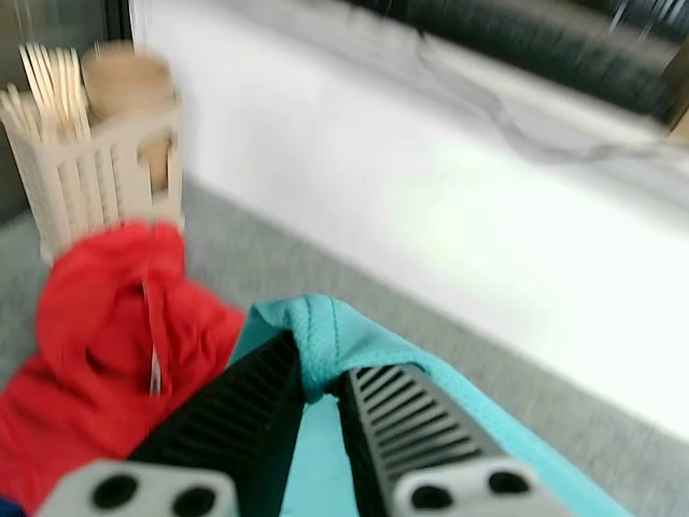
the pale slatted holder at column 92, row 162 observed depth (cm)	41
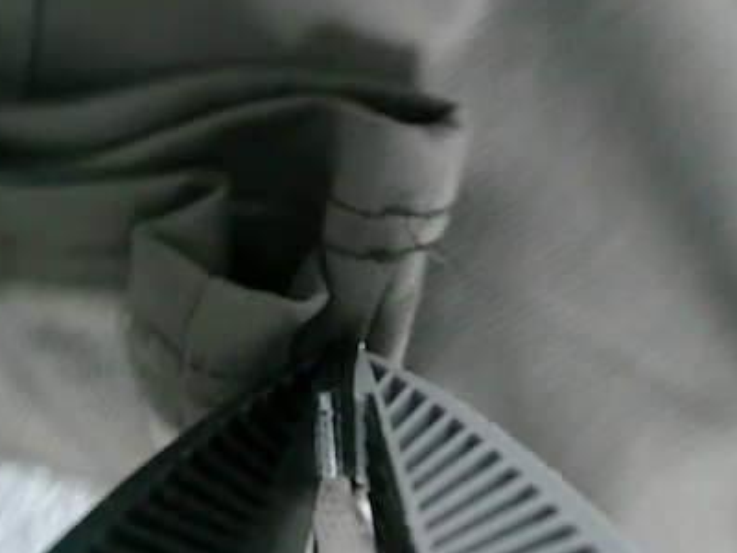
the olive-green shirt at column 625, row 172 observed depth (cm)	13
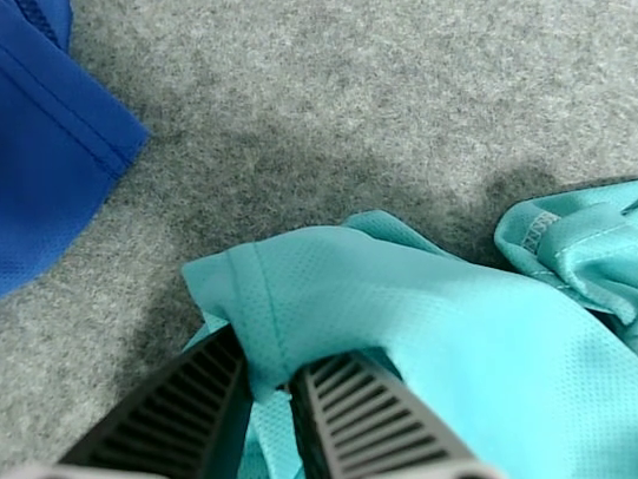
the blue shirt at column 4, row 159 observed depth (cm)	16
